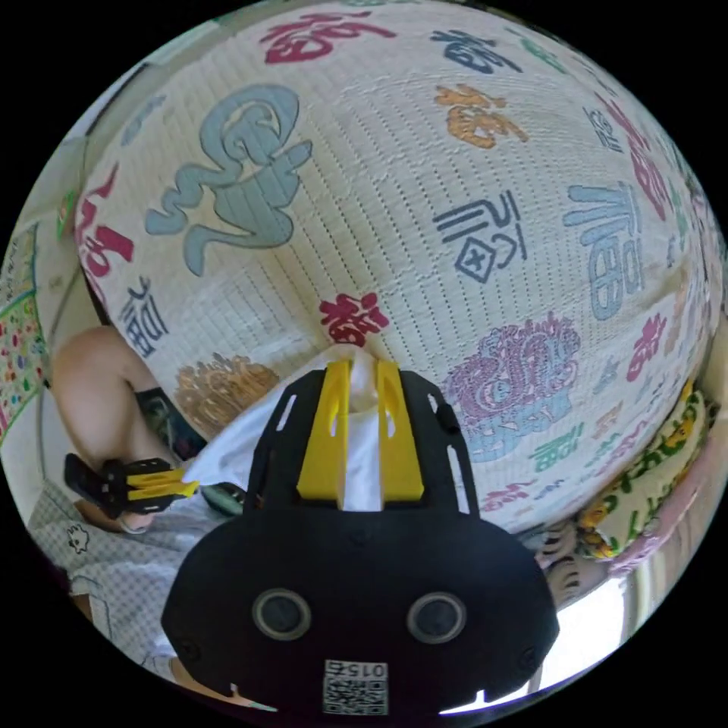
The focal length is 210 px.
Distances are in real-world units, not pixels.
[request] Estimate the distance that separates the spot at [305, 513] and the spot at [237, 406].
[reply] 9.1 inches
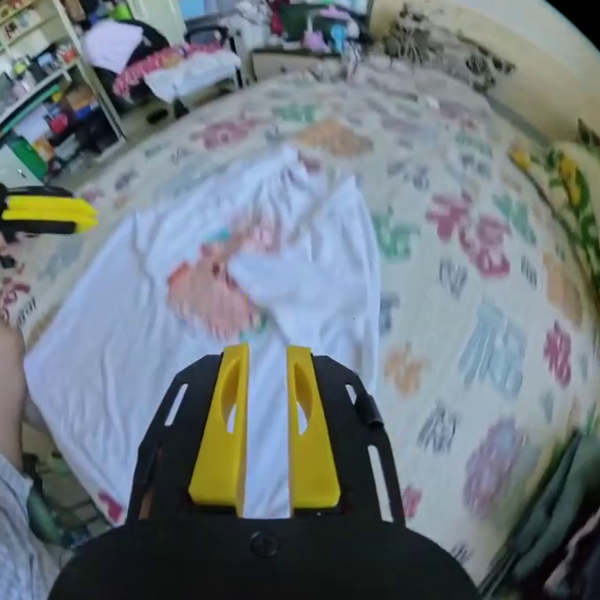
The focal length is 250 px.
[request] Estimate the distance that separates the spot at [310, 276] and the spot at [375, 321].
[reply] 4.8 inches
